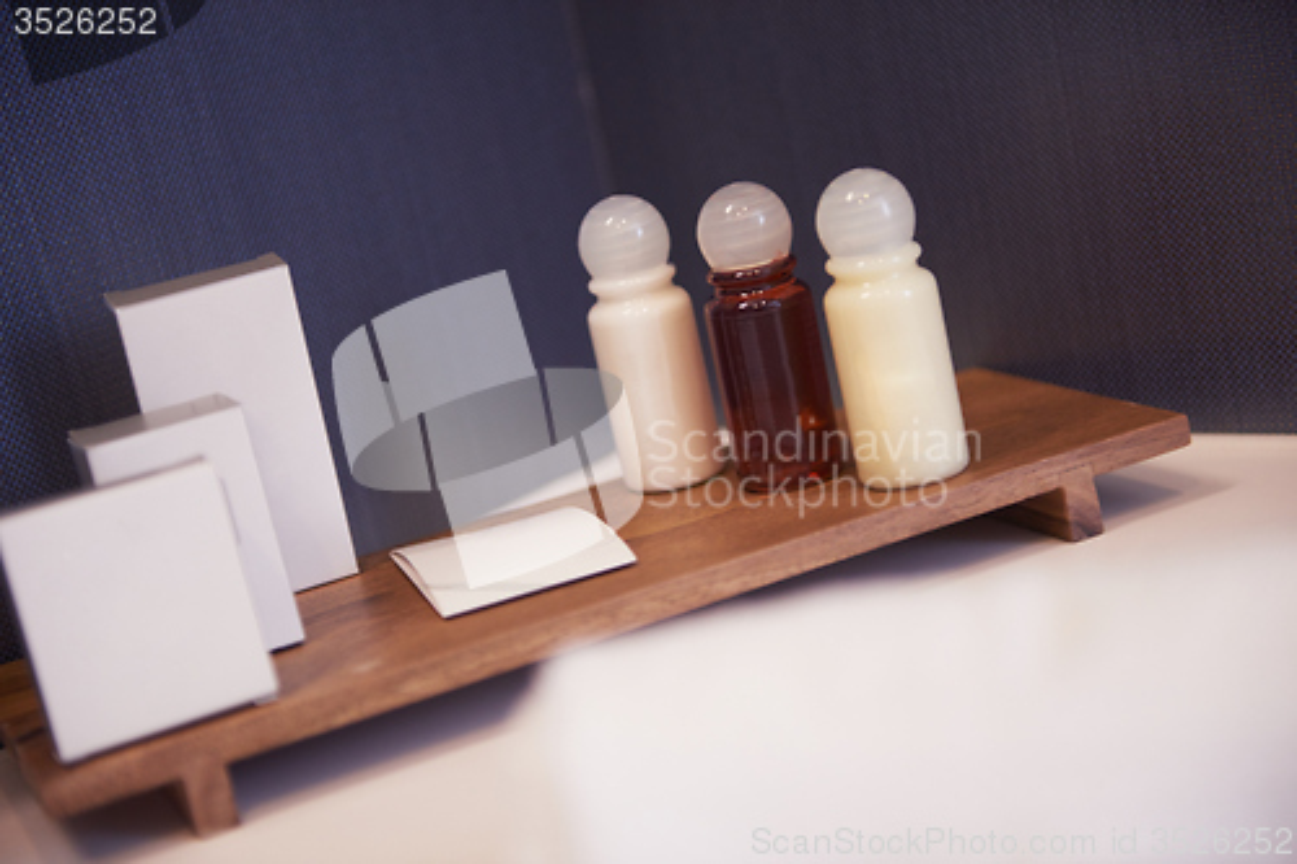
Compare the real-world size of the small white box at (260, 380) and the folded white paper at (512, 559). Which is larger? small white box
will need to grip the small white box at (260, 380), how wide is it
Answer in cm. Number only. 4.8
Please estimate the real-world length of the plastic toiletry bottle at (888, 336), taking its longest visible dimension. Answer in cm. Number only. 8.4
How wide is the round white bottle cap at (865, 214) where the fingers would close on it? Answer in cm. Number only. 2.6
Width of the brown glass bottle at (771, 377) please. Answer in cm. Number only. 2.8
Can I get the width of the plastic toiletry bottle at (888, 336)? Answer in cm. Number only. 3.0
